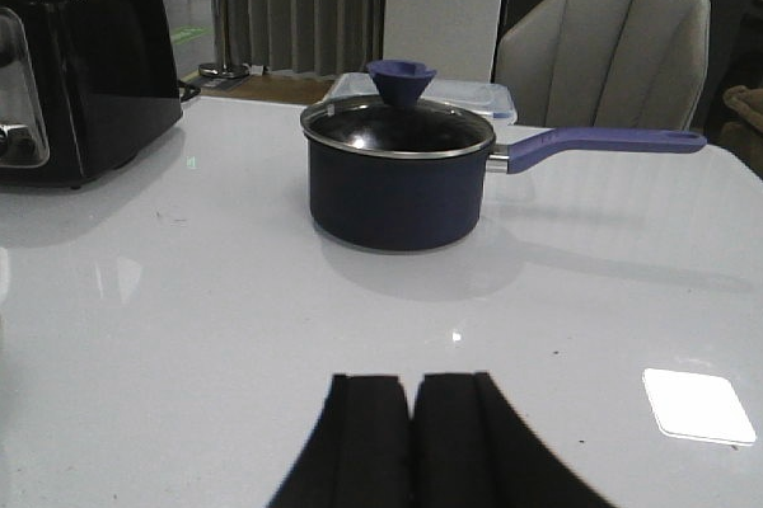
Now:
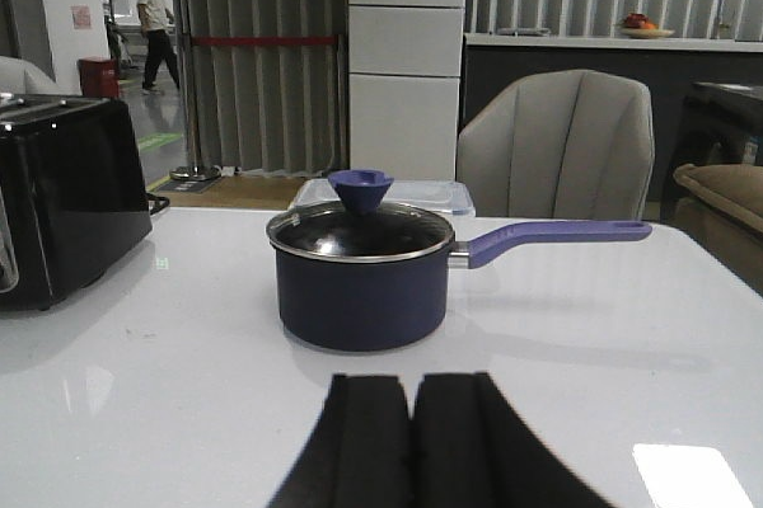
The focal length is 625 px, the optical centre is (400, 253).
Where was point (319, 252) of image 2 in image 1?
[354, 144]
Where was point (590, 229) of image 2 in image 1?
[640, 138]
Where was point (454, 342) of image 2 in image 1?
[486, 248]
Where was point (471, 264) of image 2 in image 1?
[510, 169]
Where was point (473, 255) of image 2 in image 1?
[513, 160]
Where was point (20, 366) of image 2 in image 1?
[53, 241]
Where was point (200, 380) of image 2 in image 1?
[230, 266]
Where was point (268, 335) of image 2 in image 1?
[298, 229]
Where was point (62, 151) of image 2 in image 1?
[92, 24]
